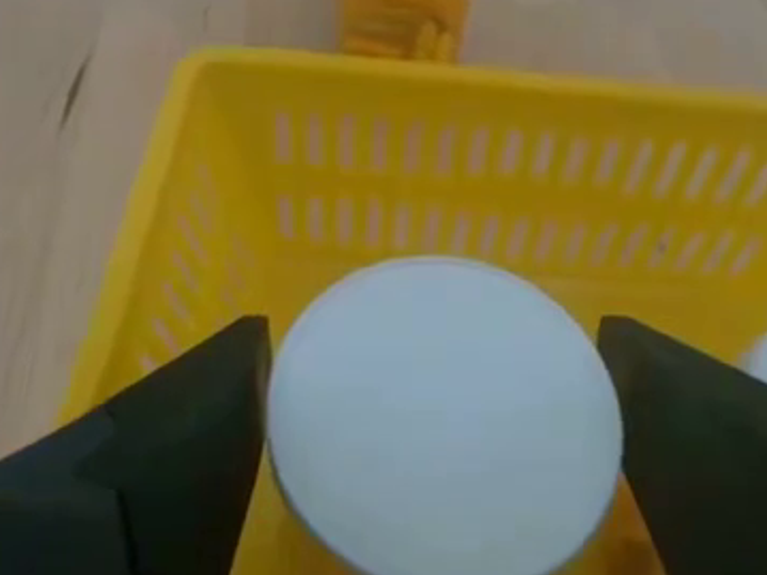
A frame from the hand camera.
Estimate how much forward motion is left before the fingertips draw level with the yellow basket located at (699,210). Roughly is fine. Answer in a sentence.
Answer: Ignoring sideways offset, the yellow basket located at (699,210) is ahead of the fingertips along the approach axis by 2 inches.
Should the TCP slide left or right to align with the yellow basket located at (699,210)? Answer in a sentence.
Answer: Relative to the gripper, the yellow basket located at (699,210) is on the right.
